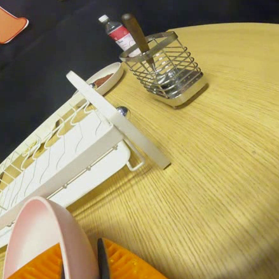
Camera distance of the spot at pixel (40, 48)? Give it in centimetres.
64.3
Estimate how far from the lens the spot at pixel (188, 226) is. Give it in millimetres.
154
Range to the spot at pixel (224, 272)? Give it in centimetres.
10.4
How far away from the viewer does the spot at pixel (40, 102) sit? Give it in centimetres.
74.0
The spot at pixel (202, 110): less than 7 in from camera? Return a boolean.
false
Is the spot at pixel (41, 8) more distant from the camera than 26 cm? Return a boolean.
true
